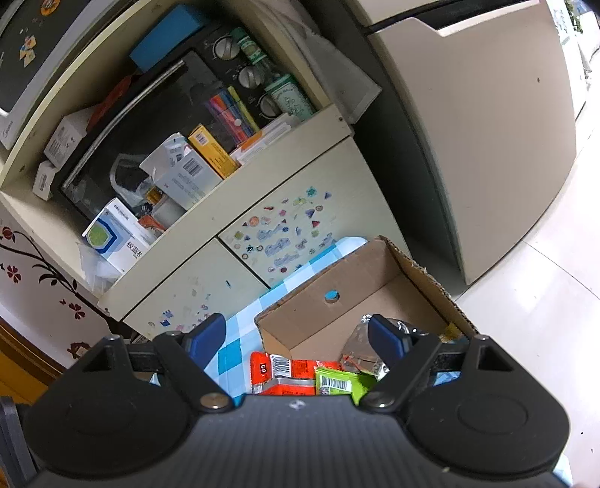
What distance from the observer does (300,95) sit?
0.38 metres

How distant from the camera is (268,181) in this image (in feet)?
1.32

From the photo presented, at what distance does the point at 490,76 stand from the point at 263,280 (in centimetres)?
52.3

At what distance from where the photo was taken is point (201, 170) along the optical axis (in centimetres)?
36.7

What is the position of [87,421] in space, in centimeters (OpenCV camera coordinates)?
(-4.5, 3.7, 3.9)

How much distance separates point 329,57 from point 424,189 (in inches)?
10.94

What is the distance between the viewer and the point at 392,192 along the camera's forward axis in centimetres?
58.6

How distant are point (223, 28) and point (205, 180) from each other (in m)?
0.26

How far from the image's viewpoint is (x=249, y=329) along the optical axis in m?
0.46

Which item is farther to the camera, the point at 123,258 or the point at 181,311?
the point at 181,311

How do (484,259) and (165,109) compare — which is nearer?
(165,109)

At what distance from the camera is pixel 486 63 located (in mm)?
274

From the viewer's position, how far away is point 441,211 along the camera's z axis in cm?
43.9

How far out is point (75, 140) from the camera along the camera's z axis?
0.35 m

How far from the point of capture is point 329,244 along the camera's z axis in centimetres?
48.5

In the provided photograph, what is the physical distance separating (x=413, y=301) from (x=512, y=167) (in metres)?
0.35

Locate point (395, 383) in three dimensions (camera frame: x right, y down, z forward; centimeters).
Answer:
(2.5, 3.3, 6.2)

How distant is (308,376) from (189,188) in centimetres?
29.7

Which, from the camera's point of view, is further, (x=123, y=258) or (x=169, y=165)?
(x=123, y=258)

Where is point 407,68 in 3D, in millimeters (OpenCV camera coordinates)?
(135, -225, 269)

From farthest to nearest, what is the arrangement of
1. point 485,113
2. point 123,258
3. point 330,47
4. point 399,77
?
point 123,258 → point 330,47 → point 485,113 → point 399,77

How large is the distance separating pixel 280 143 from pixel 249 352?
1.051 feet

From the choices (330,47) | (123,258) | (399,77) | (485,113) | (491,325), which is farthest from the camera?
(491,325)
